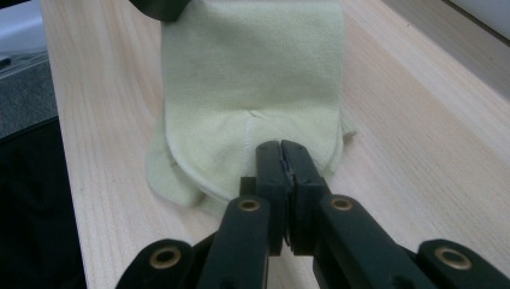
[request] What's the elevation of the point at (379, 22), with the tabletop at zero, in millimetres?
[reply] It's 0 mm up.
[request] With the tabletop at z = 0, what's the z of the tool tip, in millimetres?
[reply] I'd estimate 17 mm.
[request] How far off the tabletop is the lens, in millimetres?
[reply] The camera is at 122 mm.
